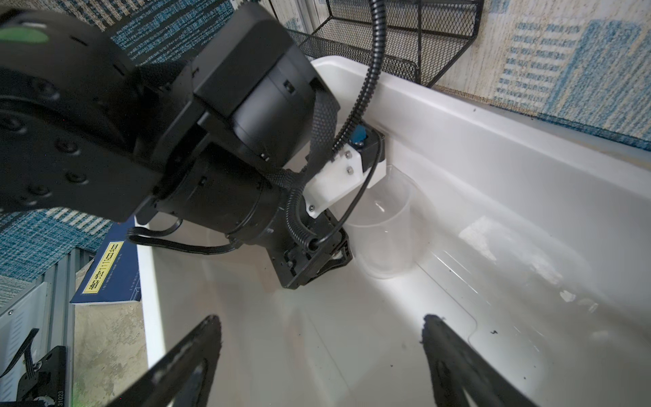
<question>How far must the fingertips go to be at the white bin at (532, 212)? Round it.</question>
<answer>6 inches.</answer>
